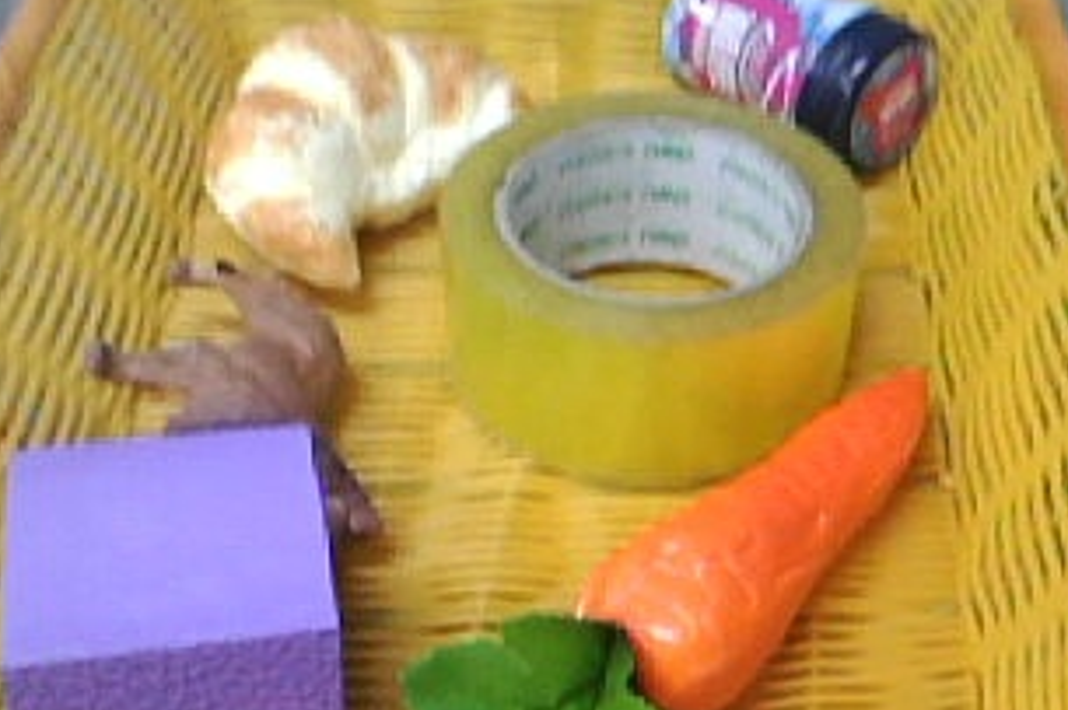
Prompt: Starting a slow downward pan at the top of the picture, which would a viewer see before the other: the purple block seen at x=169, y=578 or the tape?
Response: the tape

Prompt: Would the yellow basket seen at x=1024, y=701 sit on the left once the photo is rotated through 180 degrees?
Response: yes

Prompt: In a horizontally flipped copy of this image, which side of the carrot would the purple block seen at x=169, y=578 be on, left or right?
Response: right

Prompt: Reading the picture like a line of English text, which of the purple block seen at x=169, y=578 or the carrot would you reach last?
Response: the carrot

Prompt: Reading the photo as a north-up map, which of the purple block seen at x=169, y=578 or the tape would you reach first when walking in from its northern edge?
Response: the tape

